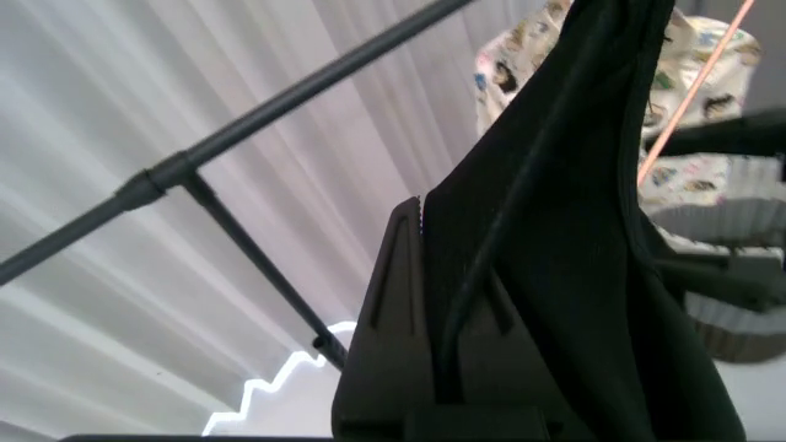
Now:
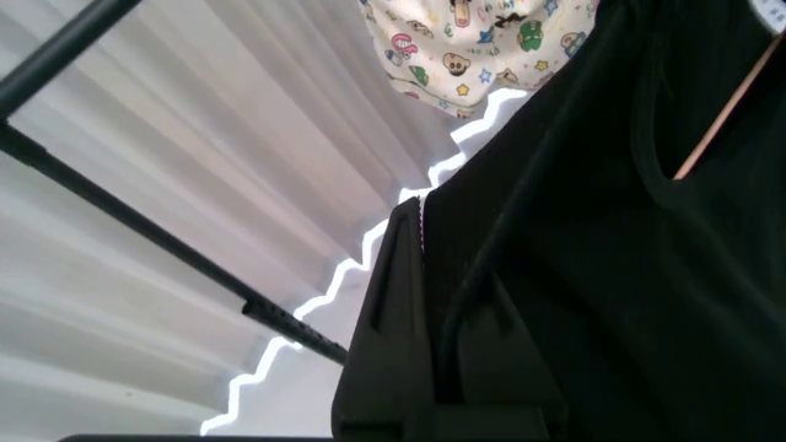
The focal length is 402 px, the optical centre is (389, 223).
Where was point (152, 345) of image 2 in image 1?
[193, 334]
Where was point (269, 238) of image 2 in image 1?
[320, 261]
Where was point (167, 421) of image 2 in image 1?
[184, 405]
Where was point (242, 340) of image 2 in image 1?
[268, 348]
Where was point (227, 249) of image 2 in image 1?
[282, 264]
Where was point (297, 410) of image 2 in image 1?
[303, 426]
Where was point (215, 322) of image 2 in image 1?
[252, 325]
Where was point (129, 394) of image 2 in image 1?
[160, 373]
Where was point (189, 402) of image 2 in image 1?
[208, 393]
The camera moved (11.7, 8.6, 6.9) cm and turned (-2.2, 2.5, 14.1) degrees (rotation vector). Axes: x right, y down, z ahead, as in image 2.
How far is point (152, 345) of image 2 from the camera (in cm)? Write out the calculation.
Match in image 1: (193, 334)
Lens distortion: small
Corrected for the turn = (193, 334) rotated by (2.2, -2.5, -14.1) degrees = (205, 367)
Disparity in x = 205 - 152 = 53 px
Pixels from centre = 205 - 389 = -184 px
Depth = (focal length * move right - pixels from centre * move ahead) / disparity = (402 * 11.7 - (-184) * 6.9) / 53 = (4703.4 - (-1269.6)) / 53 = 5973 / 53 = 112.7 cm
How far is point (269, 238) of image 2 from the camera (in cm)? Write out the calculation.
Match in image 1: (320, 261)
Lens distortion: small
Corrected for the turn = (320, 261) rotated by (2.2, -2.5, -14.1) degrees = (312, 264)
Disparity in x = 312 - 269 = 43 px
Pixels from centre = 312 - 389 = -77 px
Depth = (focal length * move right - pixels from centre * move ahead) / disparity = (402 * 11.7 - (-77) * 6.9) / 43 = (4703.4 - (-531.3)) / 43 = 5234.7 / 43 = 121.7 cm
